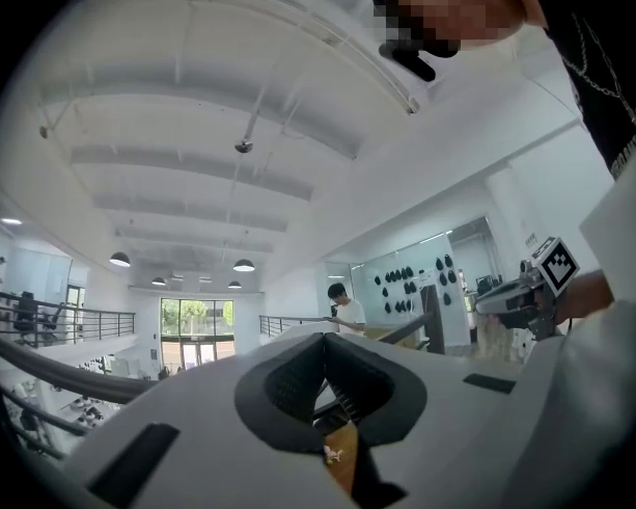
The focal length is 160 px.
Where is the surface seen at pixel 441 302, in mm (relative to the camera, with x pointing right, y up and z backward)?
(2538, -988, -2646)

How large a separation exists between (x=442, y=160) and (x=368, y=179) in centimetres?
106.0

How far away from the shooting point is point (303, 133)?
1.903m

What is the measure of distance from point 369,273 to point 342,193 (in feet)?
8.233

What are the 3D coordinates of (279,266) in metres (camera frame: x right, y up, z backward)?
(-1.187, -0.368, -4.761)

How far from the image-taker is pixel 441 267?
273.8cm

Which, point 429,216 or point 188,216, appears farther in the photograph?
point 188,216

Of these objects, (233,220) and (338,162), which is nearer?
(338,162)

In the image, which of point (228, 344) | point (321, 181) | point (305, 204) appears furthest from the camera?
point (228, 344)

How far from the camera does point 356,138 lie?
7.222ft

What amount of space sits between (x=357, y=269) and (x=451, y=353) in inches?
120.85

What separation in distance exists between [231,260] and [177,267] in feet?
7.127

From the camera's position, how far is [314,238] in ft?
10.682

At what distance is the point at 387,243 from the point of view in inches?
125.87

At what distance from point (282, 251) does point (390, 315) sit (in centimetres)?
348.1

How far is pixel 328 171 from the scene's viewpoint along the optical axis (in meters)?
2.949

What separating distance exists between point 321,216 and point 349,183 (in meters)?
0.901

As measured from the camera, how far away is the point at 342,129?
6.676 feet

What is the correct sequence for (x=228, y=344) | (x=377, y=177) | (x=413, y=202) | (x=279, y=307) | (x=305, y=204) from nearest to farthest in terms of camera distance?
(x=413, y=202)
(x=377, y=177)
(x=305, y=204)
(x=279, y=307)
(x=228, y=344)

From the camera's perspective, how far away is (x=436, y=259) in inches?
112.33

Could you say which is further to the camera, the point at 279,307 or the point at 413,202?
the point at 279,307

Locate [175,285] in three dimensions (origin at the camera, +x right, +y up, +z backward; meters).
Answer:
(-5.389, -1.136, -4.714)

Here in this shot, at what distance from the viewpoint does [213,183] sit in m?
2.747
